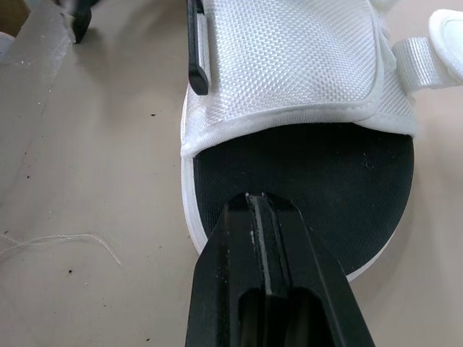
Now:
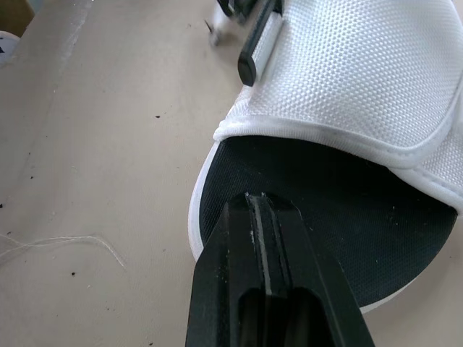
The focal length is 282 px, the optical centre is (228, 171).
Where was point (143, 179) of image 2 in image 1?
[139, 177]
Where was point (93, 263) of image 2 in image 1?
[90, 261]
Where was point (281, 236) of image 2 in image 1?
on the gripper
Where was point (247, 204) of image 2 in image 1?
on the gripper
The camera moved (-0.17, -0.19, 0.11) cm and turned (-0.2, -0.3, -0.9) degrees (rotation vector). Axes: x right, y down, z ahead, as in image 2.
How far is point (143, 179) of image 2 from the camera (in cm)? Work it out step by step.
In image 1: (139, 177)
Lens distortion: small
Corrected for the turn = (139, 177) rotated by (0.2, 0.3, 0.9) degrees = (141, 175)
Parallax in y = 175 - 179 = -4 px, too small to triangulate
Estimated depth ≈ 12.1 cm
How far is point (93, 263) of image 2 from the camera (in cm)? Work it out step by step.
In image 1: (90, 261)
Lens distortion: small
Corrected for the turn = (90, 261) rotated by (0.2, 0.3, 0.9) degrees = (91, 258)
Parallax in y = 258 - 263 = -5 px, too small to triangulate
Estimated depth ≈ 10.7 cm
